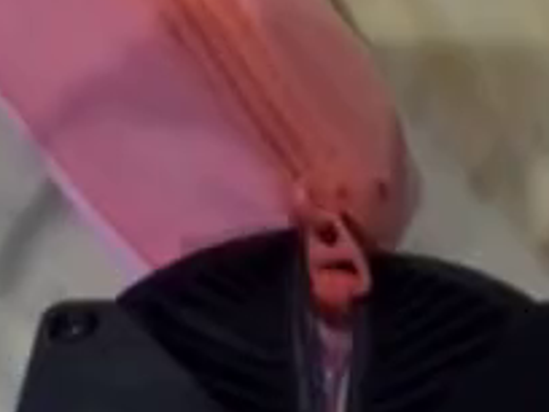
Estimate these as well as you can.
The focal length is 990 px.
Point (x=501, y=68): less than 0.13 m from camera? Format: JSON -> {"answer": false}
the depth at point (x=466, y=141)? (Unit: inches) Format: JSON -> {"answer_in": 12.9}
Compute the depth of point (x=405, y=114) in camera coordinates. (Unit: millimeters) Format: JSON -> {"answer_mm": 326}
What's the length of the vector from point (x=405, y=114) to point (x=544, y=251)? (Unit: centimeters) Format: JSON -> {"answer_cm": 6.8}
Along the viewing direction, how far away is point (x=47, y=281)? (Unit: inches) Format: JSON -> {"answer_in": 13.1}
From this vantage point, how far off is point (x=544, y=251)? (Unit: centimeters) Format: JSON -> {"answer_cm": 33.4}
